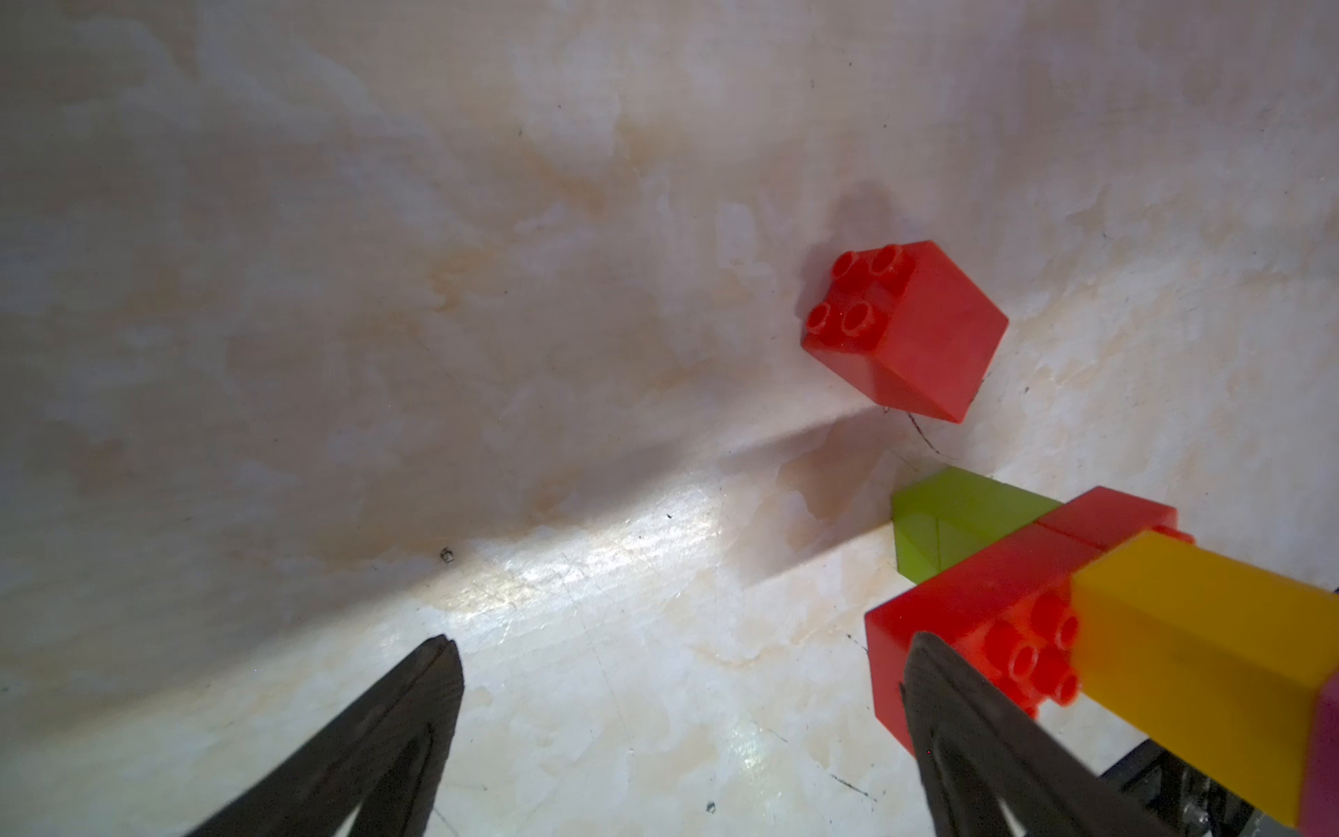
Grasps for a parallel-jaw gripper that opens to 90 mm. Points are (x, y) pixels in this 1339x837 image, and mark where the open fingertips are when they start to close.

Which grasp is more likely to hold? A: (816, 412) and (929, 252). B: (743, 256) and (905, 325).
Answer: A

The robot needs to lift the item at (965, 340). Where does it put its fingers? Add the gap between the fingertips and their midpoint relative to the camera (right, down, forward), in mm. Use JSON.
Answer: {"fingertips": [[855, 227], [895, 430]], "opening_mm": 63, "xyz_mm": [64, -19, 148]}

